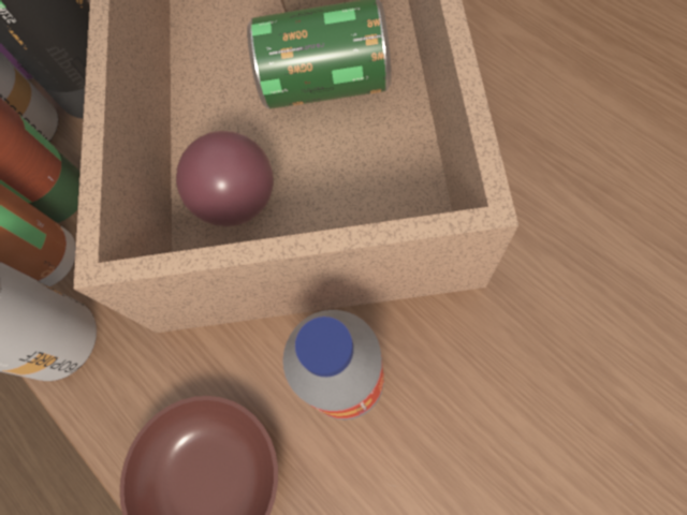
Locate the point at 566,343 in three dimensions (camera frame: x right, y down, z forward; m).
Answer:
(0.164, 0.063, 0.404)

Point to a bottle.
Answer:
[335, 364]

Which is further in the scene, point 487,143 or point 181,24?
point 181,24

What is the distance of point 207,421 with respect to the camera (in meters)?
0.398

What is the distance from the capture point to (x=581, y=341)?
40.4 centimetres

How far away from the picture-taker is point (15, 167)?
40.4 cm

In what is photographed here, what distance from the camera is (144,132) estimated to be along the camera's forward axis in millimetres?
431

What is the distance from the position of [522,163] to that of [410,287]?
15.3 centimetres

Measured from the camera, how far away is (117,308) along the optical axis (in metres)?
0.366

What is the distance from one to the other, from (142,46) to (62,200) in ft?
0.470

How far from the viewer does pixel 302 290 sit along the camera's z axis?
376mm

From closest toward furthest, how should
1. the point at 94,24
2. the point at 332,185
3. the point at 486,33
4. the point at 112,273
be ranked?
the point at 112,273
the point at 94,24
the point at 332,185
the point at 486,33

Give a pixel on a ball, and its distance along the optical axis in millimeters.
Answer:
(224, 178), 395 millimeters

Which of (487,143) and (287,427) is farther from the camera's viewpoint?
(287,427)

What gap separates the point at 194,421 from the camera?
15.66 inches

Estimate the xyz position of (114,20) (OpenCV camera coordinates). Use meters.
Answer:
(-0.168, -0.173, 0.403)

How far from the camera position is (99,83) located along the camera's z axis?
1.224 ft

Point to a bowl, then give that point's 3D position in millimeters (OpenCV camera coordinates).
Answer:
(200, 462), at (-103, 147, 394)

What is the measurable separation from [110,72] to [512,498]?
402 millimetres

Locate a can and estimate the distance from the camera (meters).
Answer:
(320, 54), 0.429 meters

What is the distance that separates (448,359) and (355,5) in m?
0.284
